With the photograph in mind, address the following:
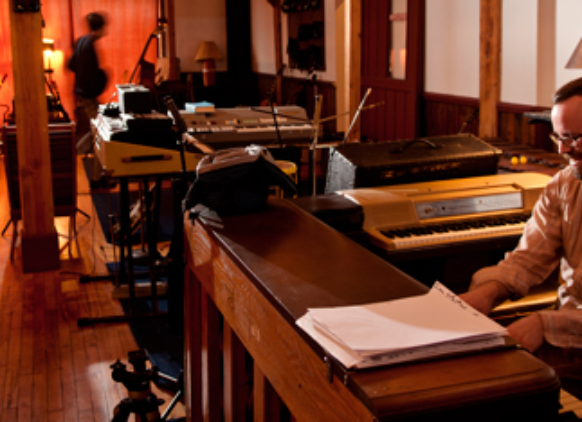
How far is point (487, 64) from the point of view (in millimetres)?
5590

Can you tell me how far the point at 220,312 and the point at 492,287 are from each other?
2.93ft

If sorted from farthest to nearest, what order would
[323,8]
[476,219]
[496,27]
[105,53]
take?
[105,53] > [323,8] > [496,27] > [476,219]

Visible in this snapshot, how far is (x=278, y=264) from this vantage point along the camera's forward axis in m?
1.63

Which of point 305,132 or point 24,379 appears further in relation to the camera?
point 305,132

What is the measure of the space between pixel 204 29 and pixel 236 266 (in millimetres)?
10421

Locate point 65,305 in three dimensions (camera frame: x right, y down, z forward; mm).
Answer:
(-1392, 581, 3943)

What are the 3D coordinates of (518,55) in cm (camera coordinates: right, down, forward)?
(189, -131, 544)

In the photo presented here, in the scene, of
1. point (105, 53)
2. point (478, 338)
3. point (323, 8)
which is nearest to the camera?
point (478, 338)

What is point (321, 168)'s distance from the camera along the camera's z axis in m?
6.77

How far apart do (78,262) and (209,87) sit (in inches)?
266

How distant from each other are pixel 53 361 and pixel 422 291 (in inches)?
96.6

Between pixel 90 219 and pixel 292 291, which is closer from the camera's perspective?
pixel 292 291

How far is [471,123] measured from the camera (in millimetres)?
6127

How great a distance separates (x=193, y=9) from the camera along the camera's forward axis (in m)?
11.2

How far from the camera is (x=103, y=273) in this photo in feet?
14.8

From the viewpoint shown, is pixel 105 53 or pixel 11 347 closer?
pixel 11 347

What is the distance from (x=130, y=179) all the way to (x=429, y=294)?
263cm

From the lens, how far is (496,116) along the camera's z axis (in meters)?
5.69

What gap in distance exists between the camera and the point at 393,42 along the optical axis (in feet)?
23.7

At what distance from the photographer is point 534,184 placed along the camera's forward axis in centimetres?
301

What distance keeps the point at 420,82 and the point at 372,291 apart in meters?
5.69

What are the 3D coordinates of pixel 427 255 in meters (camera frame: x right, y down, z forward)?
(0.53, 0.16, 2.59)
